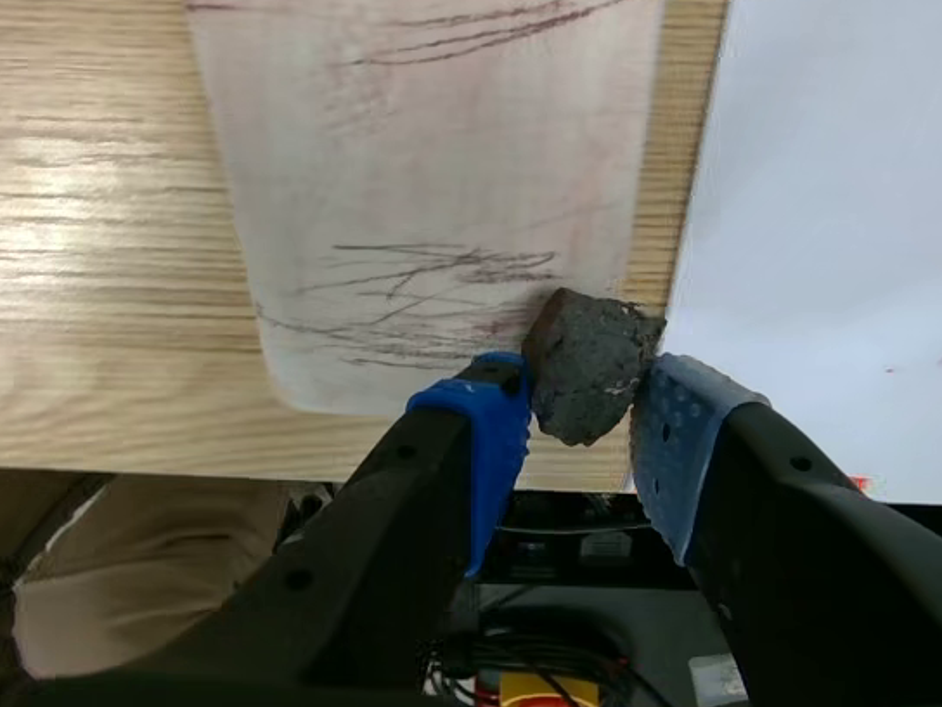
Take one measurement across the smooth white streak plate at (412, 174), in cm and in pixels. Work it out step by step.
Real size ≈ 6.0 cm
Opposite edges: (229, 181), (638, 181)
Size in the image = 638 - 229 = 409 px
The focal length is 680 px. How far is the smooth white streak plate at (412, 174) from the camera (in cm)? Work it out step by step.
Distance from the camera = focal length * real size / size in the image = 680 * 6.0 / 409 = 10.0 cm
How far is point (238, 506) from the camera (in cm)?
59.4
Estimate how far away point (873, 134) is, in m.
0.11
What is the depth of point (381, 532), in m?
0.08
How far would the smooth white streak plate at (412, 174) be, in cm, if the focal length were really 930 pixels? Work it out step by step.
Distance from the camera = focal length * real size / size in the image = 930 * 6.0 / 409 = 13.6 cm
